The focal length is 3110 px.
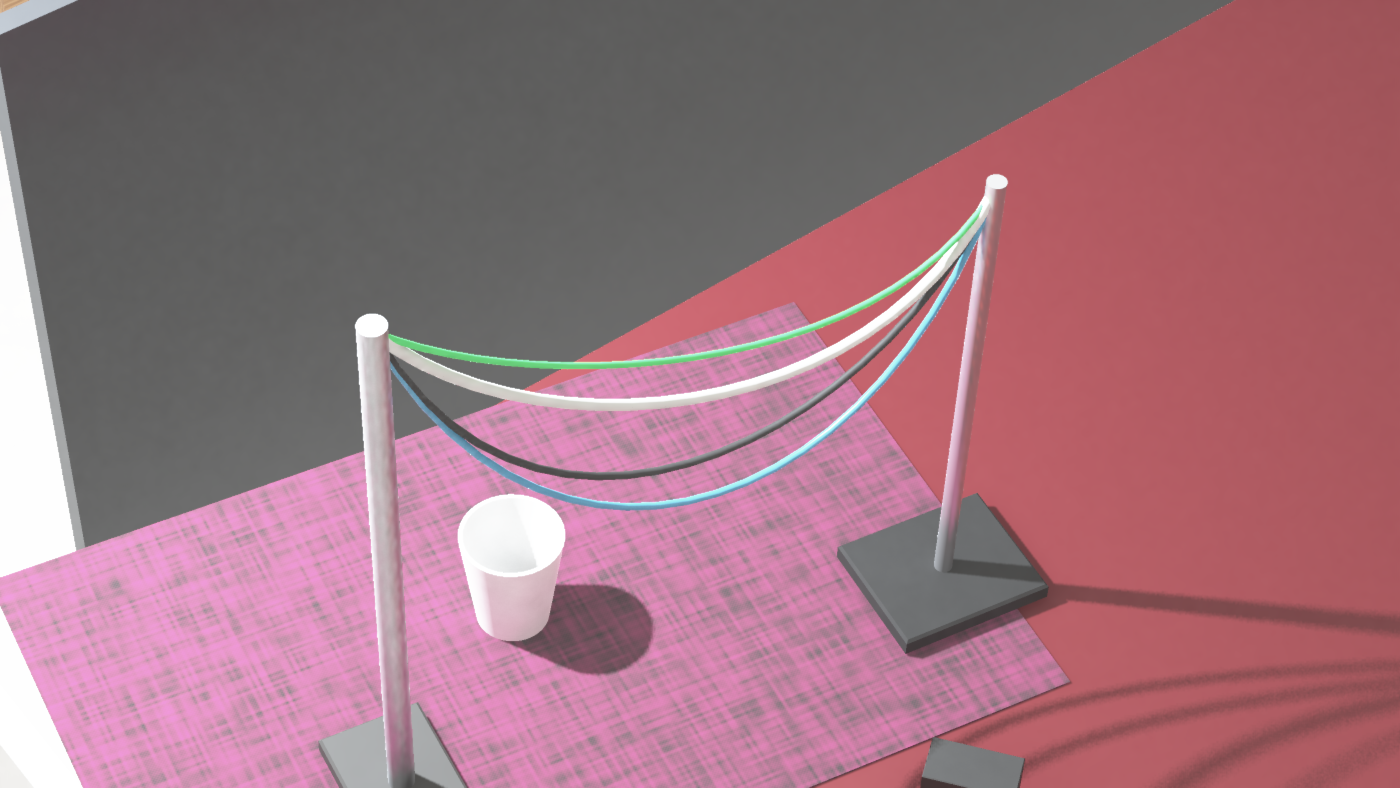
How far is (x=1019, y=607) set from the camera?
2213mm

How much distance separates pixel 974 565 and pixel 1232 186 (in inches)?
18.86

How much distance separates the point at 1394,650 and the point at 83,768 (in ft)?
3.002

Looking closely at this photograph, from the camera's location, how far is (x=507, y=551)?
2.190 metres

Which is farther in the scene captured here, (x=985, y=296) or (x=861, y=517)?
(x=861, y=517)

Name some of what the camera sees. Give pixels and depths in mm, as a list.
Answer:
- cup (511, 563): 2198 mm

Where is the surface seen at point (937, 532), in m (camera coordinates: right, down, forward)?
(0.171, 0.100, 2.242)

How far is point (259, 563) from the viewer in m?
2.221

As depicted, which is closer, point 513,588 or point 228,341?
point 513,588

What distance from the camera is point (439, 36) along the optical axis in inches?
98.91

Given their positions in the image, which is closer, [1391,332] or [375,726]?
[375,726]

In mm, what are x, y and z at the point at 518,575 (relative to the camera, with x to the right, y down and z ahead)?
(-123, 123, 2112)

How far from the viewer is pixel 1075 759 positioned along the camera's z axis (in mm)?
2130

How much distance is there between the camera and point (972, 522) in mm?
2249

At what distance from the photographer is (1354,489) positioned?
2.305m

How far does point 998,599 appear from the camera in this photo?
2.201 metres

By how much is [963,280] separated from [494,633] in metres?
0.506

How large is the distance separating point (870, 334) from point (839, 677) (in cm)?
29.9
